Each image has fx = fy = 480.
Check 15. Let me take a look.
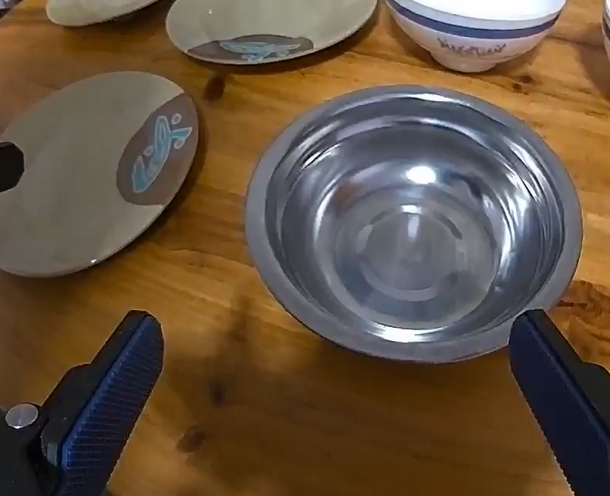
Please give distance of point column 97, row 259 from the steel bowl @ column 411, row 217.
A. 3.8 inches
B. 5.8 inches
B
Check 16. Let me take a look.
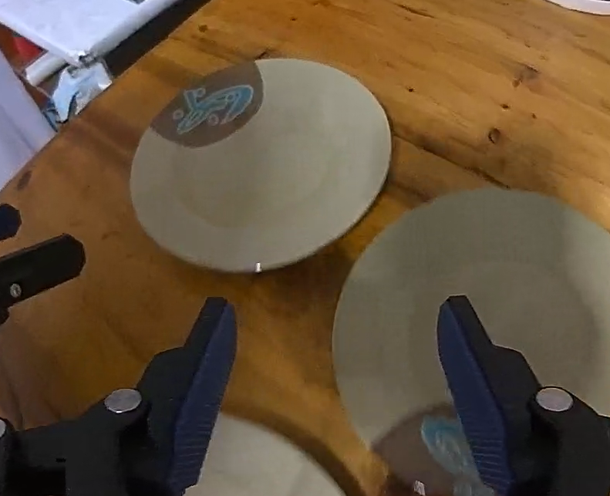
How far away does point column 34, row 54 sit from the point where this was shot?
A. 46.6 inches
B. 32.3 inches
B
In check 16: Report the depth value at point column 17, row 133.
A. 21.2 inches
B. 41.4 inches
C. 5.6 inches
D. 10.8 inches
B
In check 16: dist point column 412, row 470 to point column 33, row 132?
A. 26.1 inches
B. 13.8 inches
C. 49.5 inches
C
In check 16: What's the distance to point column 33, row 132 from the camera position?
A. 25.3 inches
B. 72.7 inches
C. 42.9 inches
C
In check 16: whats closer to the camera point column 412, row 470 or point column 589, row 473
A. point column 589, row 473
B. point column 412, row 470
A
